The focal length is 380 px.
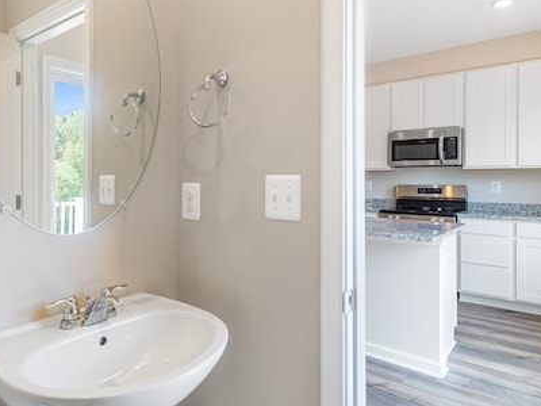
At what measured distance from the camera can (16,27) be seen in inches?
35.3

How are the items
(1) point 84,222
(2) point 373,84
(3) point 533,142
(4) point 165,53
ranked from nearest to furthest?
1. (1) point 84,222
2. (4) point 165,53
3. (3) point 533,142
4. (2) point 373,84

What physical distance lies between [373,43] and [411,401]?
344cm

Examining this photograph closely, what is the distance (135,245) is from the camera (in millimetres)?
1185

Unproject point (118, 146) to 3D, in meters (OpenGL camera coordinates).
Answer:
(-0.49, 0.18, -1.14)

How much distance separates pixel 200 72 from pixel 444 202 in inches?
158

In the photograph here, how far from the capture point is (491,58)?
417cm

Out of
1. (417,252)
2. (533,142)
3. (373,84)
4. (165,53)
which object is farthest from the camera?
(373,84)

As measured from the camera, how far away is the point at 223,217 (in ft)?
3.88

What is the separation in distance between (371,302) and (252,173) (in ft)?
6.72

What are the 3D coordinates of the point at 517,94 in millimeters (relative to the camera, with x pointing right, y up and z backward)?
(2389, 1090, -3961)

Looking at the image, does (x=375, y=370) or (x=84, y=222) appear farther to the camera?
(x=375, y=370)

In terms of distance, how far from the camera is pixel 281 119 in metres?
1.05

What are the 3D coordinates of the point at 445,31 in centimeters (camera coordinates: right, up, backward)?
(173, 173, -390)

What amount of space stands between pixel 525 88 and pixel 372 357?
3009mm

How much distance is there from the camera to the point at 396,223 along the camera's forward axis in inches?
118

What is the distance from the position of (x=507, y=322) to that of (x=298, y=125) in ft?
11.8

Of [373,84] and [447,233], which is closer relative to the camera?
[447,233]

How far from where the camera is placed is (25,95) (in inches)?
36.2

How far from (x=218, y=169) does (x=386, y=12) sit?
299 cm

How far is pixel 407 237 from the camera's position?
250 cm

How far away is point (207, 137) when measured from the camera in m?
1.21

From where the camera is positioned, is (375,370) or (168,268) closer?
(168,268)
